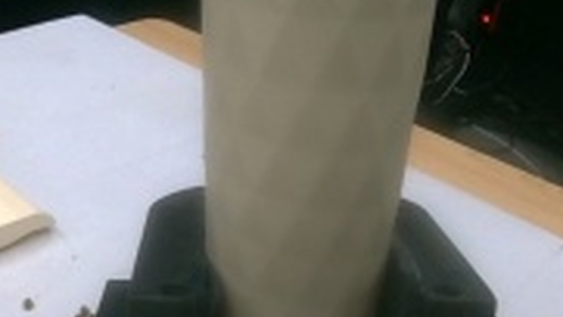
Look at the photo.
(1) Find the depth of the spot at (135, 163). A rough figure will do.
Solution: 0.45 m
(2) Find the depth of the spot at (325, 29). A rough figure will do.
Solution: 0.07 m
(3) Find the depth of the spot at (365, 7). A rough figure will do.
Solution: 0.07 m
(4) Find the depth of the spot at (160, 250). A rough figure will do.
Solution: 0.08 m
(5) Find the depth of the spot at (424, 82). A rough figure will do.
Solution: 1.96 m
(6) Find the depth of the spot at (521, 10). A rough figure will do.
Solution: 1.97 m
